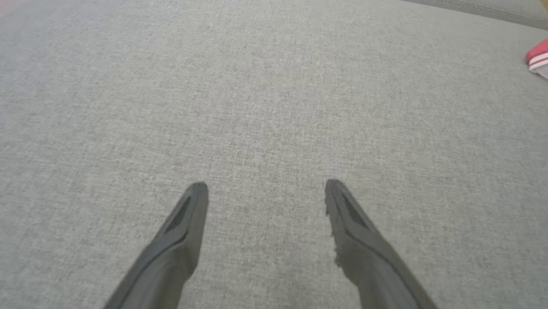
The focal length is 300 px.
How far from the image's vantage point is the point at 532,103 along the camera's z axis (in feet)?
0.712

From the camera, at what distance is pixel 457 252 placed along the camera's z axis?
0.139 m

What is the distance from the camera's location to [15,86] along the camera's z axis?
179mm

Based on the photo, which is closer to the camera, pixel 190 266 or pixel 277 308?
pixel 190 266

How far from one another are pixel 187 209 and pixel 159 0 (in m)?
0.255

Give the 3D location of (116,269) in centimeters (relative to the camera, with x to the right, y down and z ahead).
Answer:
(-6.6, 4.8, 11.9)

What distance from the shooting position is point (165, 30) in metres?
0.233

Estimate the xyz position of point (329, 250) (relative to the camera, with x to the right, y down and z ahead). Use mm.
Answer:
(25, 43, 134)

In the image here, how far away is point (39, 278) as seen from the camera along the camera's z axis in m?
0.114

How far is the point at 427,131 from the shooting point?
185 millimetres

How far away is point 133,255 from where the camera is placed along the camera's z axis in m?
0.123

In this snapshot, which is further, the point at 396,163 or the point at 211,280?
the point at 396,163

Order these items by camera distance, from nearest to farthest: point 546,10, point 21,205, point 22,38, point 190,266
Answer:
1. point 190,266
2. point 21,205
3. point 22,38
4. point 546,10

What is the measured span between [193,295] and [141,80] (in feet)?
0.451

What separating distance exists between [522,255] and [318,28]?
0.211 metres

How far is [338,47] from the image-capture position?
23.8cm

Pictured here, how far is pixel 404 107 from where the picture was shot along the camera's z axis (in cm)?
19.7

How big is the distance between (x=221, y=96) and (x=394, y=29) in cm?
18.3

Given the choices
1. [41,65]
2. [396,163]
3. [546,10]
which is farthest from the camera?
[546,10]

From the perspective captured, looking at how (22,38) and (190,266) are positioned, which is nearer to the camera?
(190,266)

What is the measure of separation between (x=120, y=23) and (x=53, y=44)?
0.169 feet

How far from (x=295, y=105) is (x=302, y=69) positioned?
3.9 cm

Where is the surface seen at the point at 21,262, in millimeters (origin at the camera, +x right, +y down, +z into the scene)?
(-106, 45, 117)
